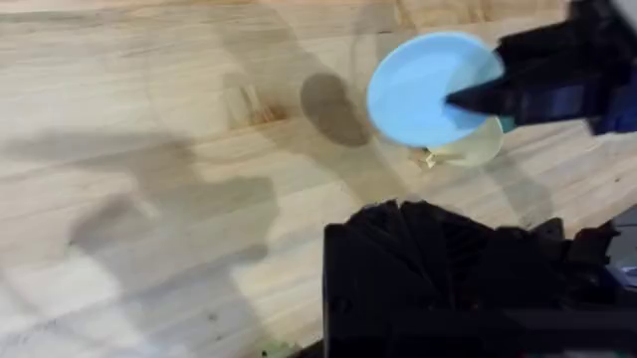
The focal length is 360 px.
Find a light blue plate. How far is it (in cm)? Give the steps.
Position in the image: (443, 63)
Endpoints: (411, 146), (453, 32)
Size in the image = sqrt((453 - 411)^2 + (146 - 32)^2) = 121 px
True size ≈ 11.0 cm
Depth = focal length * true size / size in the image = 360 * 11.0 / 121 = 32.7 cm
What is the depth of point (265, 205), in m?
0.432
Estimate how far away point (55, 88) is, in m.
0.333
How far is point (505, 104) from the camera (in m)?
0.279
